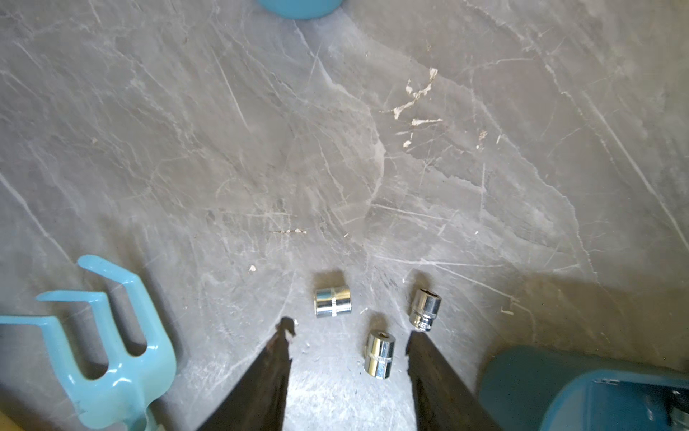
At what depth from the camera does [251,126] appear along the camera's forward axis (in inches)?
7.39

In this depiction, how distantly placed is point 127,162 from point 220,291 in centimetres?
10.9

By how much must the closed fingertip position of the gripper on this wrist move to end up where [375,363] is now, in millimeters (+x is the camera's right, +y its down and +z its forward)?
(22, 54, 79)

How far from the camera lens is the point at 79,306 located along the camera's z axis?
16.1 cm

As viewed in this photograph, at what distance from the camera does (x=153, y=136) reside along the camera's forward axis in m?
0.176

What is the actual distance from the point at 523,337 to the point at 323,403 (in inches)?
6.99

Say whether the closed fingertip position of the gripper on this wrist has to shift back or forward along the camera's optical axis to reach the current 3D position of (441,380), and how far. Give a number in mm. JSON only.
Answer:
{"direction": "back", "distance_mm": 27}

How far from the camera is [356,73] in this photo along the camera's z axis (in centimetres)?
20.5

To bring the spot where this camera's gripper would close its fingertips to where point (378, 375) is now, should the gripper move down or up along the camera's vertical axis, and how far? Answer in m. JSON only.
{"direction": "down", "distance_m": 0.062}

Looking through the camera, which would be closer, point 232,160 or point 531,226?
point 232,160

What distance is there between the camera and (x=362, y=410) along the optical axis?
7.25 inches

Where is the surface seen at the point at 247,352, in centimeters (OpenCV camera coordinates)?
(-7.1, 9.8, 17.5)

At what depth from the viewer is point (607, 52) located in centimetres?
25.3

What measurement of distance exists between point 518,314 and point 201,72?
32.2 cm

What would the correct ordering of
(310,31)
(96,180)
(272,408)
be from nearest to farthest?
(272,408), (96,180), (310,31)

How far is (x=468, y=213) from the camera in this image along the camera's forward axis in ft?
0.693

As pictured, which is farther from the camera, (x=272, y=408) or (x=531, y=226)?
(x=531, y=226)

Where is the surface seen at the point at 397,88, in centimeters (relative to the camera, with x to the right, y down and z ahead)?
(4.6, -9.8, 21.0)

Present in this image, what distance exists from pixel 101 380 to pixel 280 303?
0.117 m

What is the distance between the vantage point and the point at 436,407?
6.8 centimetres

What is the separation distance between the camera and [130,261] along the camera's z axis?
16.8 centimetres

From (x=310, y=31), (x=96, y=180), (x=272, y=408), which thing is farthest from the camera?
(x=310, y=31)

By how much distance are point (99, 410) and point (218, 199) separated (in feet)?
0.469

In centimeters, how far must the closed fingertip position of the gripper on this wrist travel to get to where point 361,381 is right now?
11.8

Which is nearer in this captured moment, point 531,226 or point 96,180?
point 96,180

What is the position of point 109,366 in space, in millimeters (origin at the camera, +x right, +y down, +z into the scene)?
(-153, 96, 156)

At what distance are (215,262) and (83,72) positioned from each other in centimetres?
15.8
